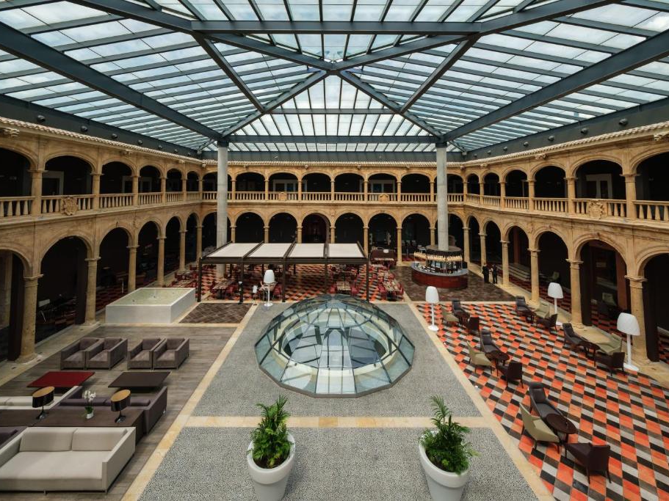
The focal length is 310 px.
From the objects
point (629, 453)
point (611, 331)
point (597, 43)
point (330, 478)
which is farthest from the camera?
point (611, 331)

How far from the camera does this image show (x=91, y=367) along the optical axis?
399 inches

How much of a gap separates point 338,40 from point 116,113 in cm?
1130

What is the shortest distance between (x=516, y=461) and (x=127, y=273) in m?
24.6

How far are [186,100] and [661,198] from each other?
22.5 metres

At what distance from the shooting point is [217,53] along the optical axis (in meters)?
10.9

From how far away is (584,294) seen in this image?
49.9 feet

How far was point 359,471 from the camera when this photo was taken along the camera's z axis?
655 cm

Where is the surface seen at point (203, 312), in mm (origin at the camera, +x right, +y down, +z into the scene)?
(-6807, 3207, 15664)

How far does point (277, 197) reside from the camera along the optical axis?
26.5 metres

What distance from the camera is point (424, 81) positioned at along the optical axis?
1454 cm

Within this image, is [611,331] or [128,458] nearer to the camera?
[128,458]

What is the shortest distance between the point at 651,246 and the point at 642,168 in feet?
11.3

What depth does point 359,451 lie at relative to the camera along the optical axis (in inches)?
278

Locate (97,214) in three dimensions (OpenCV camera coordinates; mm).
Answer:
(-11551, -1754, 14510)

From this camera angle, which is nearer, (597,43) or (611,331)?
(597,43)

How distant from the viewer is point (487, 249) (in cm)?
3155

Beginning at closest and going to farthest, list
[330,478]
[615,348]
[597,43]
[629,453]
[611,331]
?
[330,478]
[629,453]
[597,43]
[615,348]
[611,331]

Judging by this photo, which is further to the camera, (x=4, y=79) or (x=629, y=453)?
(x=4, y=79)

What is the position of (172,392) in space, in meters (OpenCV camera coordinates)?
(-4.90, 4.26, 9.11)

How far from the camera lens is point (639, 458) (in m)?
7.42

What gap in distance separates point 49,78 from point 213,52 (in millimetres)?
5688

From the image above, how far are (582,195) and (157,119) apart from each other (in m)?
23.2
